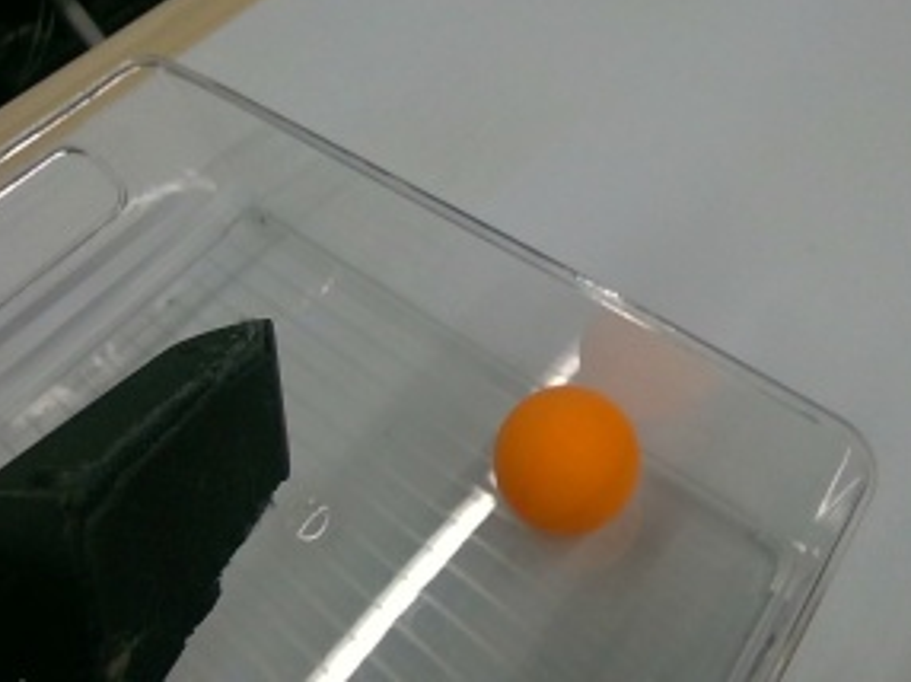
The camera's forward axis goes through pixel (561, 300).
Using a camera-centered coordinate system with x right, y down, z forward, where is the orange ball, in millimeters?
[2, 39, 181]

